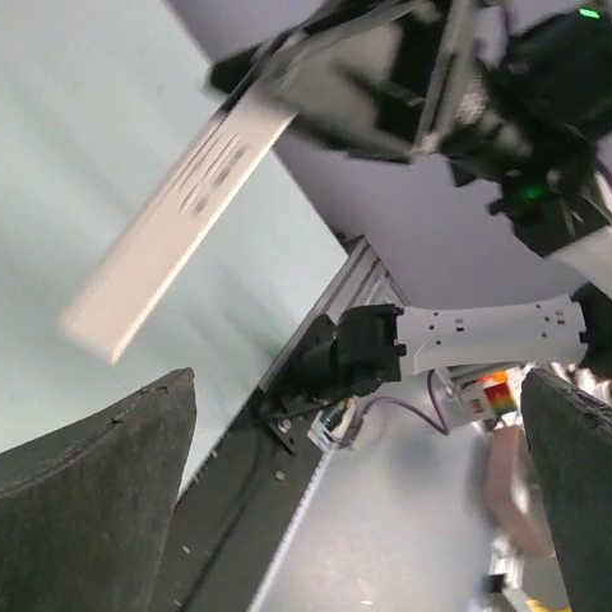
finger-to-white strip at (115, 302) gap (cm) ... 10.6
